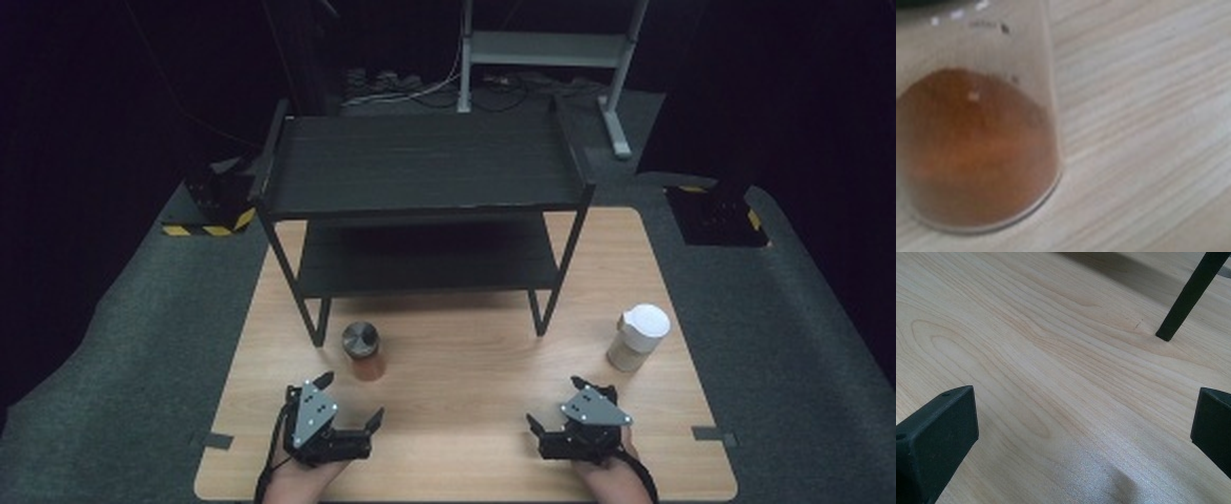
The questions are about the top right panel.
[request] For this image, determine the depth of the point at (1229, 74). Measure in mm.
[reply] 202 mm
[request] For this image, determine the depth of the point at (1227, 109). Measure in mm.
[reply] 191 mm
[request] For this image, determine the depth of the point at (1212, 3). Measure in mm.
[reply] 233 mm
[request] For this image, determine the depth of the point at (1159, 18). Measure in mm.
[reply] 227 mm
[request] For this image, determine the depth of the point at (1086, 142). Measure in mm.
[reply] 183 mm
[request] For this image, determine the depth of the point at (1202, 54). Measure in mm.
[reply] 211 mm
